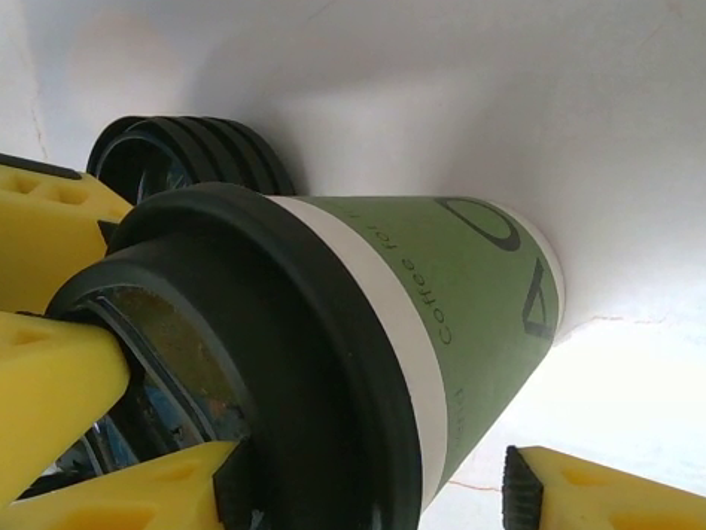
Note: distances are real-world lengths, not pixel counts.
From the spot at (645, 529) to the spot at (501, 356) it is six centimetres.
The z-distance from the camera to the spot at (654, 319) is seventeen centimetres.
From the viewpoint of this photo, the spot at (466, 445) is twelve centimetres away.
